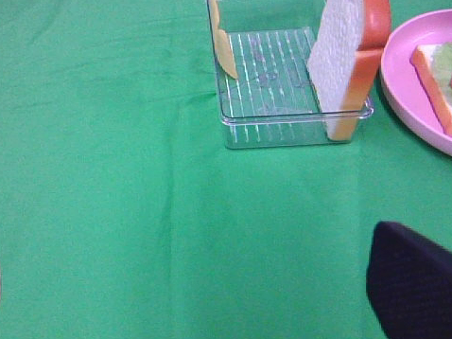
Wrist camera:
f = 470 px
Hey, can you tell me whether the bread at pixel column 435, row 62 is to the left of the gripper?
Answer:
no
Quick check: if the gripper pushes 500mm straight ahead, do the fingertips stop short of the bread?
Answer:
no
